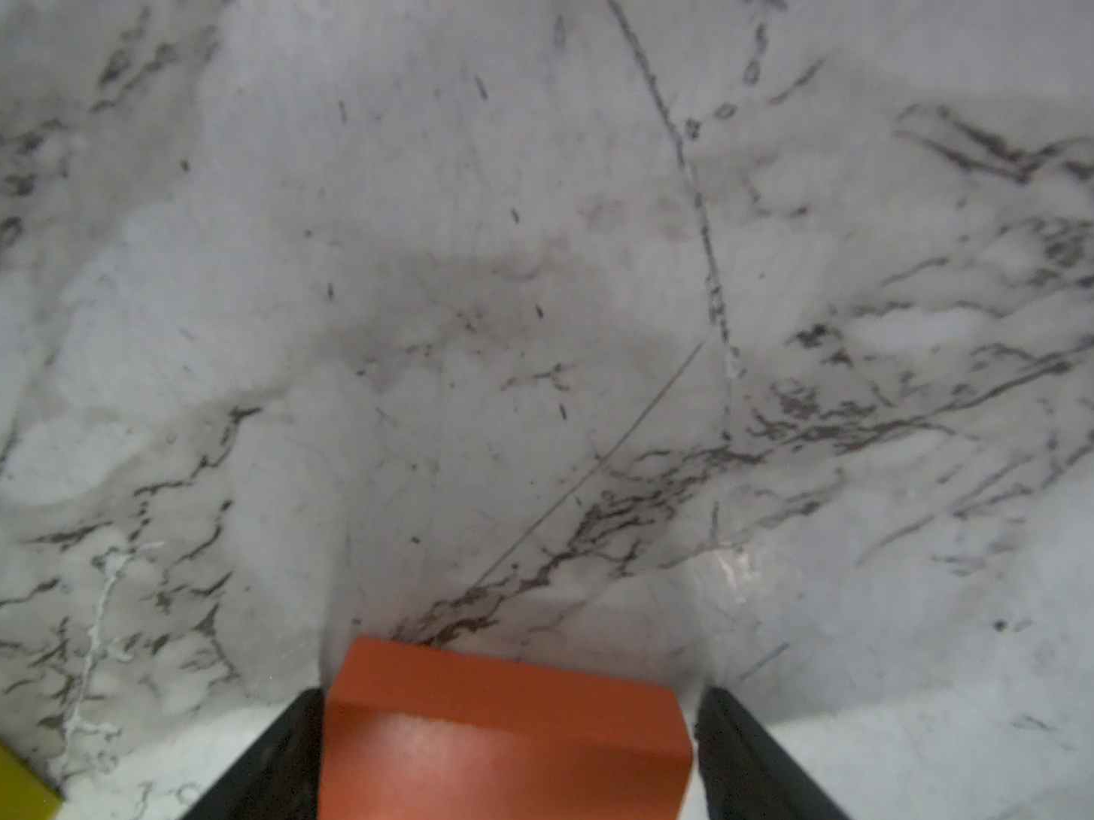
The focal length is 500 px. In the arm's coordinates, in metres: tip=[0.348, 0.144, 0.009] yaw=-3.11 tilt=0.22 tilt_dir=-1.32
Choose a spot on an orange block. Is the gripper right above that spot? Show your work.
Orange block: at (502, 758)
Going straight down, the gripper lands at: (511, 721)
Error right in the picture ≈ -0.001 m
Error up in the picture ≈ 0.004 m
Picture right, in the arm's axes = (cos(yaw), sin(yaw)) = (cos(-3.11), sin(-3.11)) = (-1.000, -0.032)
Picture up, in the arm's axes = (-sin(yaw), cos(yaw)) = (0.032, -1.000)
Move = error right * picture right + error up * picture up = -0.001 * (-1.000, -0.032) + 0.004 * (0.032, -1.000) = (0.001, -0.004) m
Goal = tip + move = (0.348, 0.144) + (0.001, -0.004) = (0.349, 0.140) m
Length of the move = sqrt(0.001^2 + (-0.004)^2) = 0.004 m
Lined up (within 0.02 m)? 0.004 < 0.02, so yes
